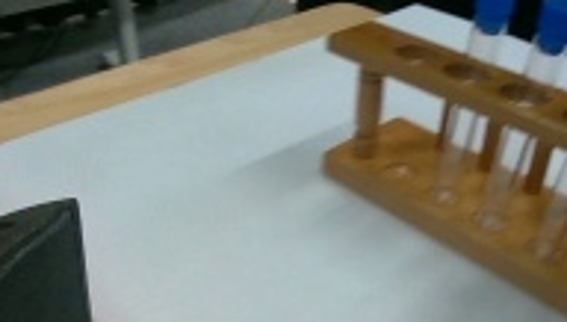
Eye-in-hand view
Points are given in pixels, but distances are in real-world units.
(1) Tell me how far it is between point column 143, row 234 and point column 69, row 60. No need to be exact. Tell me briefly.
Solution: Approximately 1819 millimetres.
(2) Tell me how far it is between point column 471, row 220 and point column 503, row 116. No need to be exact. Tell me briefly.
Solution: Approximately 68 millimetres.
(3) Tell me how far it is between point column 63, row 249 and point column 119, row 93. No need to be exact. Tell me briefly.
Solution: Approximately 442 millimetres.
(4) Say the depth of point column 503, row 116. No need to be exact. Tell me briefly.
Solution: 266 millimetres.
(5) Guess how far point column 471, row 220 is from the lens. No need to be exact. Tell me briefly.
Solution: Roughly 314 millimetres from the viewpoint.
(6) is point column 332, row 75 more distant from the lens than point column 63, row 249
Solution: Yep.
(7) For this image, determine the depth of point column 143, row 234. No need to be exact. Answer in a sentence.
Solution: Its depth is about 332 millimetres.
(8) Need to know how much deeper point column 69, row 60 is than point column 119, row 93. No need to be exact. Tell me briefly.
Solution: 1513 millimetres more distance.
